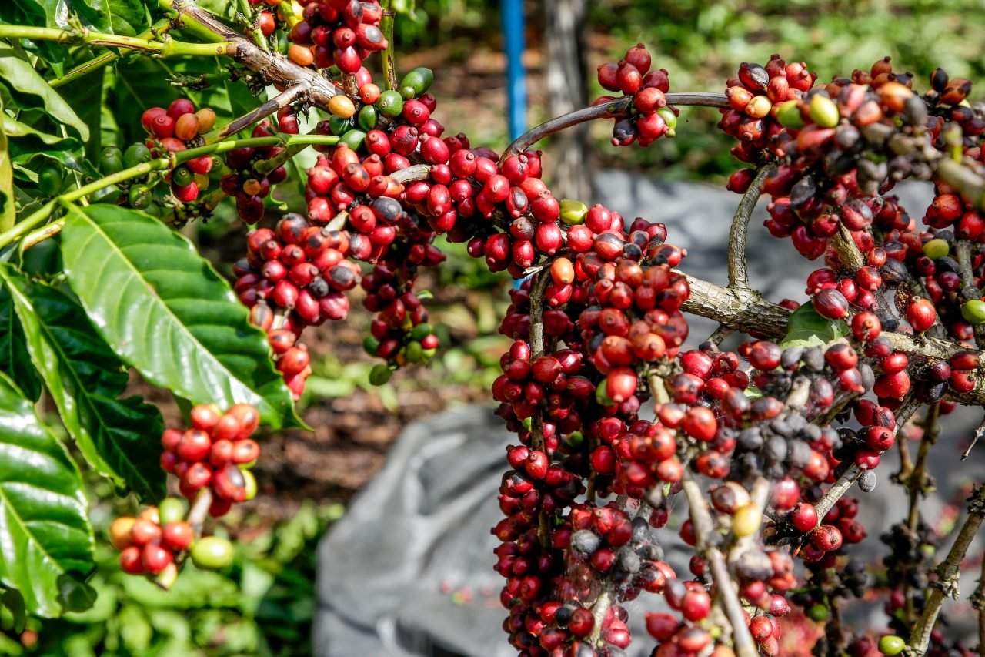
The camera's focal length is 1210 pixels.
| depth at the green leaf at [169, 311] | 21.7 inches. |
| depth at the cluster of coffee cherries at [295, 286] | 21.9 inches. |
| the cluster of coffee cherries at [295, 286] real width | 2.1 inches. |
